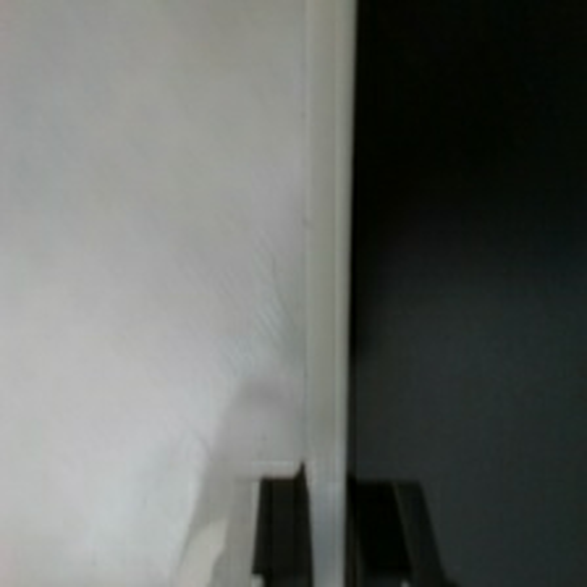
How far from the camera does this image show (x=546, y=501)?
115 mm

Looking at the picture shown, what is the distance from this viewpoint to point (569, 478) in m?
0.113

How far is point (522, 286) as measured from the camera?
0.336ft

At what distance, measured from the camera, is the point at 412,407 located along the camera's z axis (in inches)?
4.33
